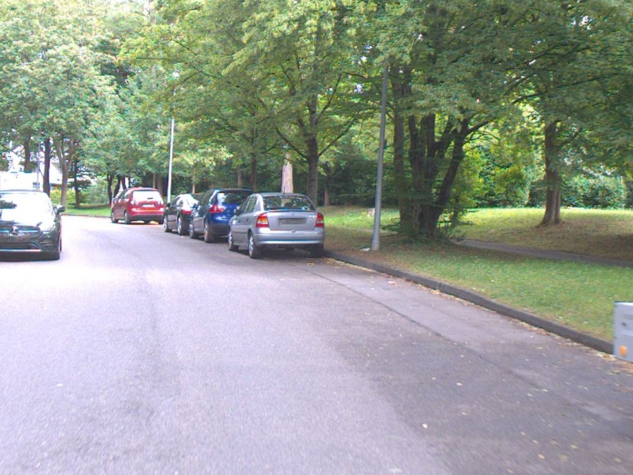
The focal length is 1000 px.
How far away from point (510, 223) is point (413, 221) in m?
10.9

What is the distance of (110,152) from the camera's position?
63.2 metres

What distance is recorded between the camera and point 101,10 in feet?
232

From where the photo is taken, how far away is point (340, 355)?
945 centimetres

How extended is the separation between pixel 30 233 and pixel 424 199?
9.11m

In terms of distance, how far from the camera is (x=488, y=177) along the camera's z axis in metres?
44.9

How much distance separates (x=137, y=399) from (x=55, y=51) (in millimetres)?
60872

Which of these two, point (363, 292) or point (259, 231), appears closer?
point (363, 292)

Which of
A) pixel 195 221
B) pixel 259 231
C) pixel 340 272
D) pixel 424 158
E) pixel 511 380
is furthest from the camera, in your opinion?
pixel 195 221

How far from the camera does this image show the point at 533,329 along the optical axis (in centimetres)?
1148

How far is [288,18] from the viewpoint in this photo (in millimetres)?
17950

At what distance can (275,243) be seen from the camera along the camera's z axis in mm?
22118

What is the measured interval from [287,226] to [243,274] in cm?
439

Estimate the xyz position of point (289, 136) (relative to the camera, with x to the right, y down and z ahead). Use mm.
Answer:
(-1040, -3656, 37988)

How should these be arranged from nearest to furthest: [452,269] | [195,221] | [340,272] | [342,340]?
[342,340] → [452,269] → [340,272] → [195,221]

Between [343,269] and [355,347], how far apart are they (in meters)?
9.71

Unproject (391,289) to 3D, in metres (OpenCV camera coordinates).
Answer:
(1.15, 0.75, 15.53)

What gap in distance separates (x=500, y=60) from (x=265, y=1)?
4704mm

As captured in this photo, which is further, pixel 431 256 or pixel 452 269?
pixel 431 256

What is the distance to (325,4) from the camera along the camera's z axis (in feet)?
59.1

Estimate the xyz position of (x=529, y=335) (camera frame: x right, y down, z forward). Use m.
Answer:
(2.30, 1.00, 11.06)

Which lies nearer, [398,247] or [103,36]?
[398,247]

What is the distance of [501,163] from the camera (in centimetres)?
3932
